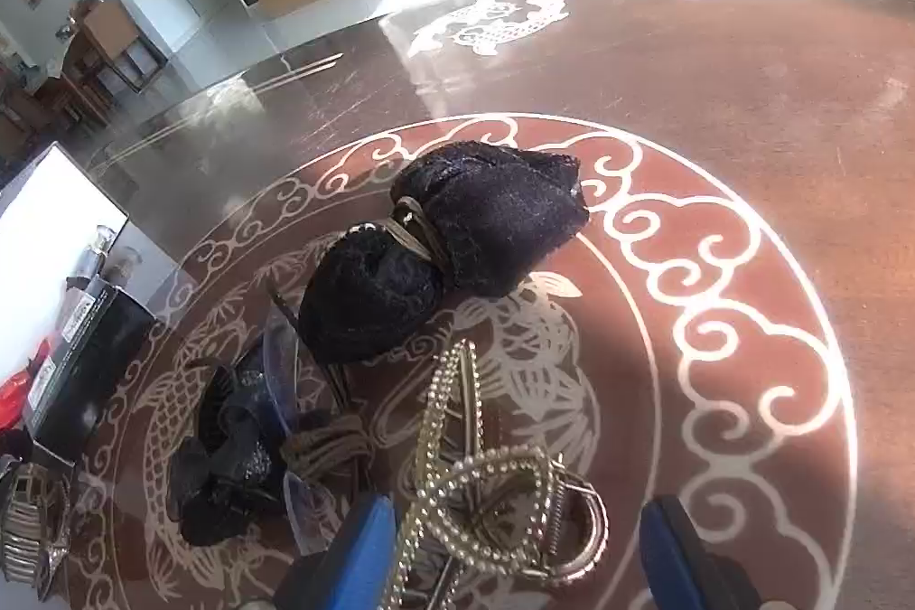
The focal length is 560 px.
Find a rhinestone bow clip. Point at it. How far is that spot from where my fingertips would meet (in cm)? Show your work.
Where the fingertips would meet: pixel (517, 516), depth ~ 12.9 cm
Rhinestone bow clip: pixel (490, 507), depth ~ 14.7 cm
Ahead = object depth - fingertip depth = 14.7 - 12.9 = 1.8 cm
Right of the fingertips ~ -0.7 cm
Down from the fingertips ~ 0.2 cm
Total distance = sqrt(ahead**2 + right**2 + down**2) = sqrt(1.8**2 + (-0.7)**2 + 0.2**2) = 1.9 cm
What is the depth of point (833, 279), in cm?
15.2
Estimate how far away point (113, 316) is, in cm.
24.9
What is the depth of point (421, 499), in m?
0.143
